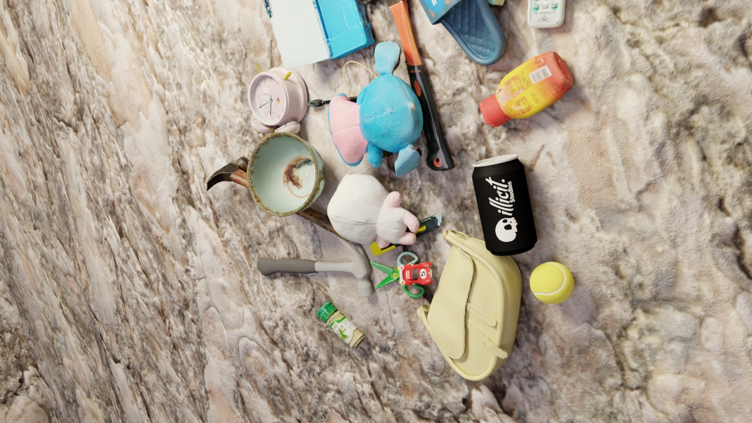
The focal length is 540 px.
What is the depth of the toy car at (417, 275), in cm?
96.7
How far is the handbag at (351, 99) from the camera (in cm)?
95.6
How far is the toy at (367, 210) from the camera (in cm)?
97.9
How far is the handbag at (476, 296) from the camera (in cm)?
92.0
